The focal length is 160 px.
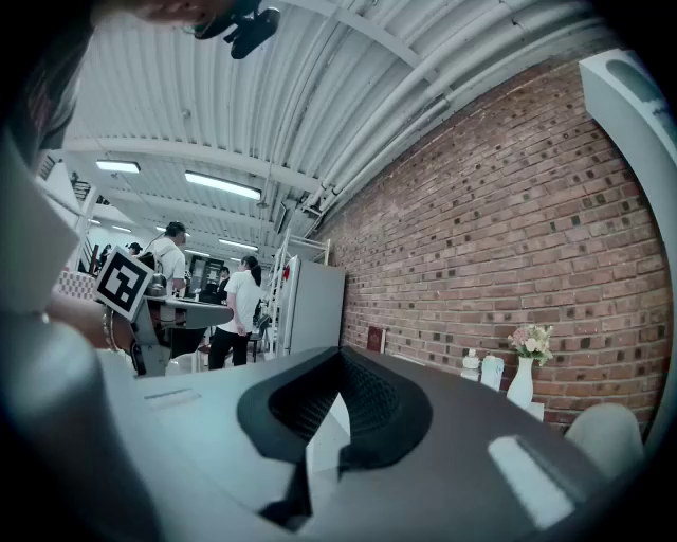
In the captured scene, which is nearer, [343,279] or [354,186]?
[343,279]

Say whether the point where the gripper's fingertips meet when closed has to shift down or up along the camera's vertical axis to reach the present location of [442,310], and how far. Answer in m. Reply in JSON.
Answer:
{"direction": "down", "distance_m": 0.178}

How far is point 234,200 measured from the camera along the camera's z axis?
9.343ft

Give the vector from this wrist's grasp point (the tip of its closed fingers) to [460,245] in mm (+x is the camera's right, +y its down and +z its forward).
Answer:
(654, -178, 627)

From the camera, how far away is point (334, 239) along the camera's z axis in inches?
90.45

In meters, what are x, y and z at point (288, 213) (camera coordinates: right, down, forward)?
(-0.947, -1.001, 2.732)

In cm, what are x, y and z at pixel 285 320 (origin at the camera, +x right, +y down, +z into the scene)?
(-50.3, 47.3, 136.8)

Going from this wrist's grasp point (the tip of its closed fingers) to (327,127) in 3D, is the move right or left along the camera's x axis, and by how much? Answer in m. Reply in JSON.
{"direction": "left", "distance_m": 0.137}

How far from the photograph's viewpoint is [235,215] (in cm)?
329.3

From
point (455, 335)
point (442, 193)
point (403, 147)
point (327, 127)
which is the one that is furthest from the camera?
point (327, 127)

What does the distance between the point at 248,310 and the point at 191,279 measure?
435.6 centimetres

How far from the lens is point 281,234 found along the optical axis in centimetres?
368.3

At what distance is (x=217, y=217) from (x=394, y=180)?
3929mm

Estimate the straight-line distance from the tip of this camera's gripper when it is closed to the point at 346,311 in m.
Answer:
1.579

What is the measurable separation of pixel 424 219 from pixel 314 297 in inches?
44.12

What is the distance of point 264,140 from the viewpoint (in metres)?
1.551

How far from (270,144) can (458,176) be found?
2.084m

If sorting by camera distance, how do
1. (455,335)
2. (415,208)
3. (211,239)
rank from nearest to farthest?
1. (455,335)
2. (415,208)
3. (211,239)

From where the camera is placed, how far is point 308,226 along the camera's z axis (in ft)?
9.894

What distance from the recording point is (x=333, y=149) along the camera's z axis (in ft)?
5.575

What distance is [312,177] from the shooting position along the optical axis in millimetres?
2186

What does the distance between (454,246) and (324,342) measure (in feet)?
4.343

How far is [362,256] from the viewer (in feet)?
5.172

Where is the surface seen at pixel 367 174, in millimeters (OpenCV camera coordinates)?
(313, -1083, 1662)

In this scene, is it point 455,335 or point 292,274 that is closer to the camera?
point 455,335

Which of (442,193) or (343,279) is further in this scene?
(343,279)

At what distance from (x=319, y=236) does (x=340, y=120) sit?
195.9cm
